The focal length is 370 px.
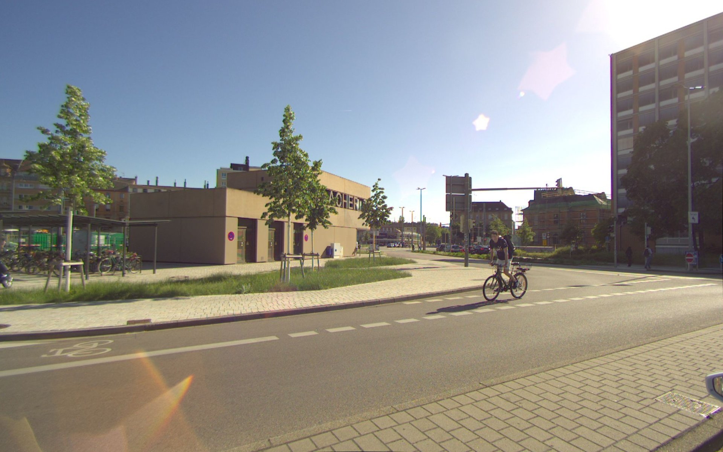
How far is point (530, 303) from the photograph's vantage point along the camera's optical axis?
27.9ft

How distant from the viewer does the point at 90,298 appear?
9374 millimetres

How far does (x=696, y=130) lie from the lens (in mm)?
41678

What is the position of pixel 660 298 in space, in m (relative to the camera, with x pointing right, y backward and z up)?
(7.35, -9.21, -1.67)

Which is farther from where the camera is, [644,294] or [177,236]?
[177,236]

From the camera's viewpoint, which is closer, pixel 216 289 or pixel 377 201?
pixel 216 289

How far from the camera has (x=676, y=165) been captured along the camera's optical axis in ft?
134

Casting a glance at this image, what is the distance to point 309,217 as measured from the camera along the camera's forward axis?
62.4 feet

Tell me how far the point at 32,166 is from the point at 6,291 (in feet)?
10.4

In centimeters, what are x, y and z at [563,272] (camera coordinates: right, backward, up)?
(946, -1757, -201)

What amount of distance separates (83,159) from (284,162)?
582 cm

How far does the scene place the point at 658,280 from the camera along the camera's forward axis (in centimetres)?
1422

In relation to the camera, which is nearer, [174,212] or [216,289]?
[216,289]

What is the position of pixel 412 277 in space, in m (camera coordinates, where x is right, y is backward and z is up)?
(1.91, -14.66, -1.84)

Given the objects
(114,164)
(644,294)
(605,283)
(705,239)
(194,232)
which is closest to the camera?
(644,294)

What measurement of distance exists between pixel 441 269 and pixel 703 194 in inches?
1428

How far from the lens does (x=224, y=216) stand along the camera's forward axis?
2260 centimetres

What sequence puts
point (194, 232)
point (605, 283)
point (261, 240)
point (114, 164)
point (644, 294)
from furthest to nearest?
1. point (261, 240)
2. point (194, 232)
3. point (605, 283)
4. point (114, 164)
5. point (644, 294)

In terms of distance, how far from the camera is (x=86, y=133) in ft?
37.4

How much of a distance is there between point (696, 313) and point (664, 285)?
6.11m

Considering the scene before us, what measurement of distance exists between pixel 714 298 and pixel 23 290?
1791cm

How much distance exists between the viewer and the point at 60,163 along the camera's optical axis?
10.1 meters

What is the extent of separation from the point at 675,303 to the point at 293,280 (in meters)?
9.88
